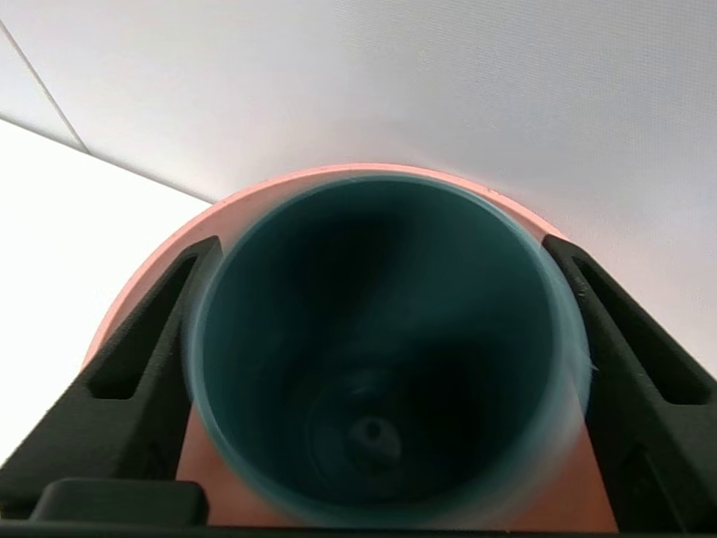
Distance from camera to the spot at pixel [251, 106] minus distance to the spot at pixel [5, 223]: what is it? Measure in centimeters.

-7.6 centimeters

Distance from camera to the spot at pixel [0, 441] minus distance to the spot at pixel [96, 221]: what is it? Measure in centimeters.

-6.3 centimeters

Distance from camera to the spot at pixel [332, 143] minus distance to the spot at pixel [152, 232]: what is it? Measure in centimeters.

-7.2 centimeters

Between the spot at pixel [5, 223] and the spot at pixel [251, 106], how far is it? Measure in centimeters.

17.6 centimeters

